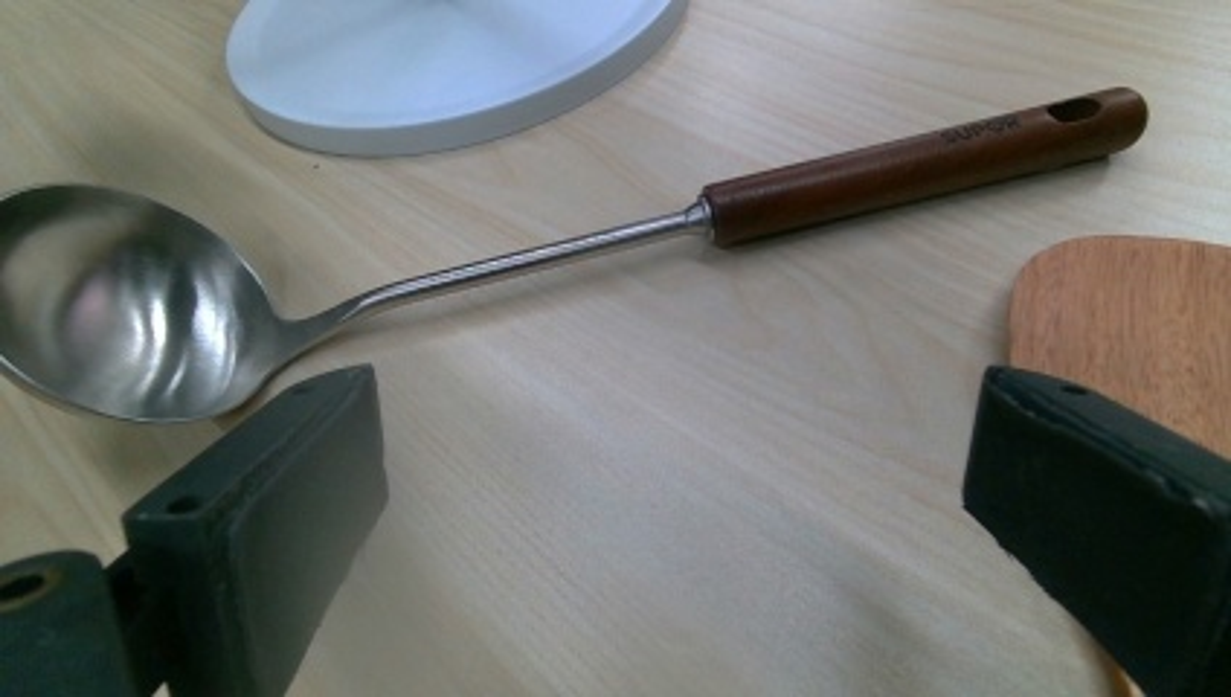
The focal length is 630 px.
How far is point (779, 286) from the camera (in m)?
0.17
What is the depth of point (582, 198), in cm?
20.3
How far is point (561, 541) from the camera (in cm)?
14.1
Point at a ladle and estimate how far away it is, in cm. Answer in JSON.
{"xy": [146, 338], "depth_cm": 16.2}
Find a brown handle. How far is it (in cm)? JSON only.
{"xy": [1040, 137], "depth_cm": 17.2}
